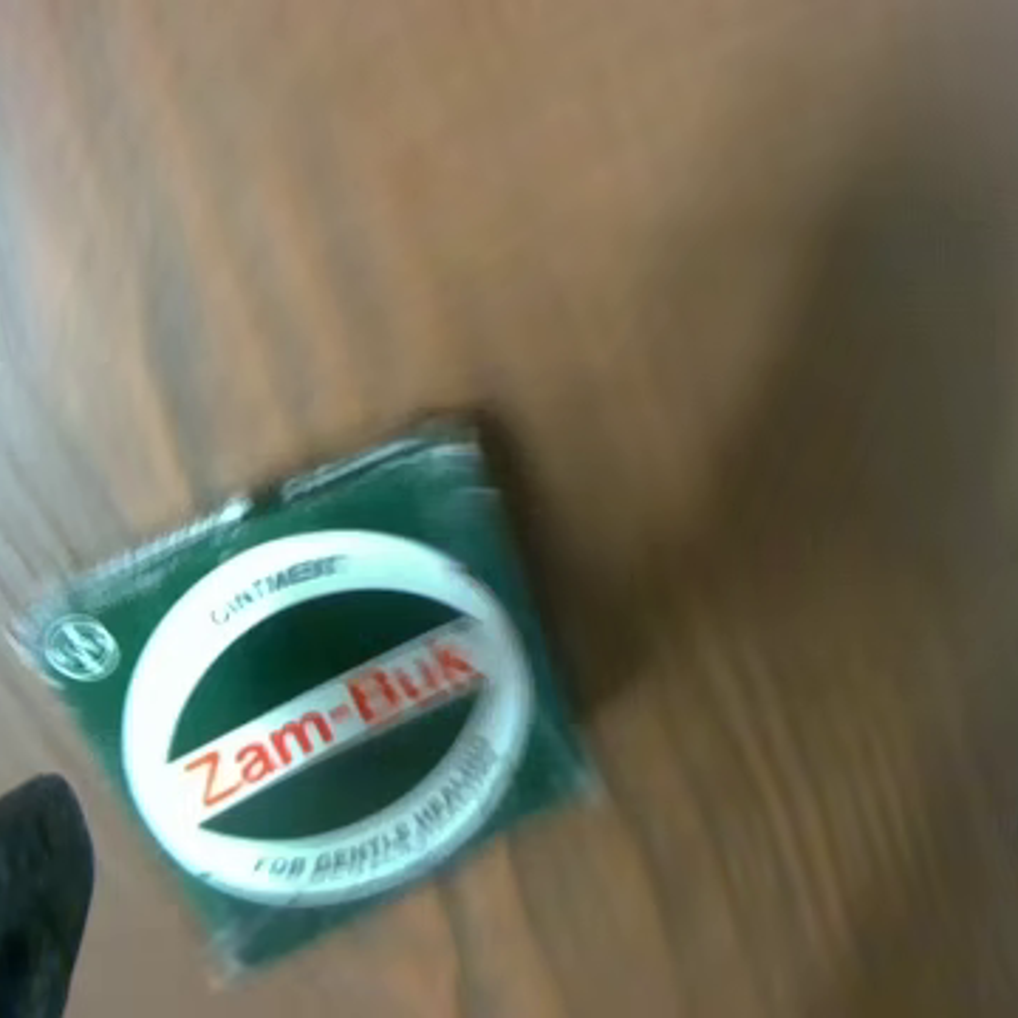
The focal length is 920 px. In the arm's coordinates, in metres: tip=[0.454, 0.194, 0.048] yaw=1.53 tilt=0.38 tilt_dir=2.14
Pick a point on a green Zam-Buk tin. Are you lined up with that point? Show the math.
Green Zam-Buk tin: pixel (298, 665)
Where the gripper would land: (451, 699)
Error right in the picture ≈ -0.020 m
Error up in the picture ≈ 0.007 m
Picture right, in the arm's axes = (cos(yaw), sin(yaw)) = (cos(1.53), sin(1.53)) = (0.041, 0.999)
Picture up, in the arm's axes = (-sin(yaw), cos(yaw)) = (-0.999, 0.041)
Move = error right * picture right + error up * picture up = -0.020 * (0.041, 0.999) + 0.007 * (-0.999, 0.041) = (-0.008, -0.020) m
Target = tip + move = (0.454, 0.194) + (-0.008, -0.020) = (0.446, 0.174) m
Length of the move = sqrt((-0.008)^2 + (-0.020)^2) = 0.022 m
Lined up (within 0.02 m)? 0.022 >= 0.02, so no
